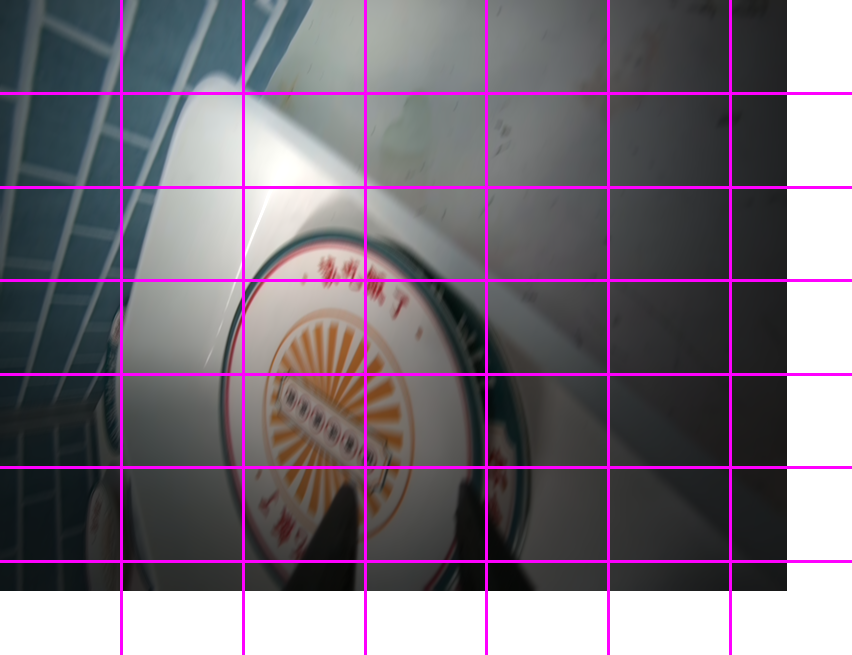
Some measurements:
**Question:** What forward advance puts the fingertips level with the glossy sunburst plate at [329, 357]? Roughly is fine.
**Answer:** roughly 9cm

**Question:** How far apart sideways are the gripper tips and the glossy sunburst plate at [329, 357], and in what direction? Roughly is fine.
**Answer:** left 4cm

